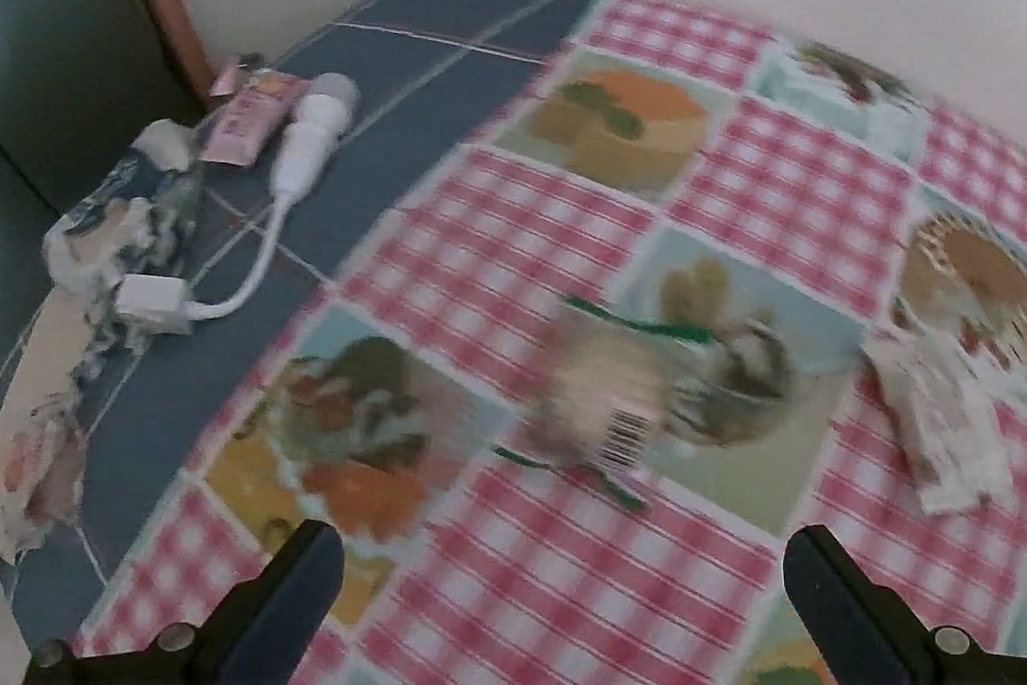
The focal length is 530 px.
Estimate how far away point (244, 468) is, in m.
0.223
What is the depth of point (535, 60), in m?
0.351
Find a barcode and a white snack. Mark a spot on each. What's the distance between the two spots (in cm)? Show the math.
Barcode: pixel (624, 440), depth ~ 19.7 cm
White snack: pixel (950, 433), depth ~ 18.3 cm
Offset in the image plane ~ 14.4 cm
Depth offset = 19.7 - 18.3 = 1.4 cm
Straight-line distance = sqrt(offset in the image plane**2 + depth offset**2) = sqrt(14.4**2 + 1.4**2) = 14.5 cm
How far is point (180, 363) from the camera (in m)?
0.255
